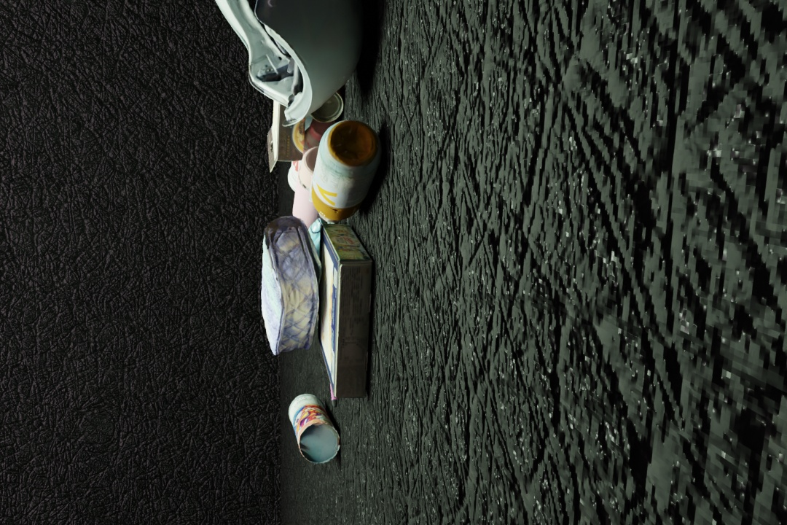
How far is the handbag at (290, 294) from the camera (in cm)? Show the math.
Edge pixels: (290, 215), (290, 351)
True size across the view: about 19.4 cm
Apparent size = 351 - 215 = 136 px
Focal length: about 670 px
Depth = focal length * true size / apparent size = 670 * 19.4 / 136 = 95.6 cm
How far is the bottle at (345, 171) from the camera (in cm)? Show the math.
Edge pixels: (356, 120), (335, 221)
True size across the view: about 12.1 cm
Apparent size = sqrt((356 - 335)^2 + (221 - 120)^2) = 103 px
Depth = focal length * true size / apparent size = 670 * 12.1 / 103 = 78.7 cm
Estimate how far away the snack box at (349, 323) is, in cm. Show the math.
Edge pixels: (346, 225), (346, 397)
True size across the view: about 22.7 cm
Apparent size = 397 - 225 = 172 px
Depth = focal length * true size / apparent size = 670 * 22.7 / 172 = 88.4 cm
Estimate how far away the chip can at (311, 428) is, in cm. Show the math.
Edge pixels: (303, 394), (325, 462)
True size across the view: about 12.9 cm
Apparent size = sqrt((325 - 303)^2 + (462 - 394)^2) = 71 px
Depth = focal length * true size / apparent size = 670 * 12.9 / 71 = 121.7 cm
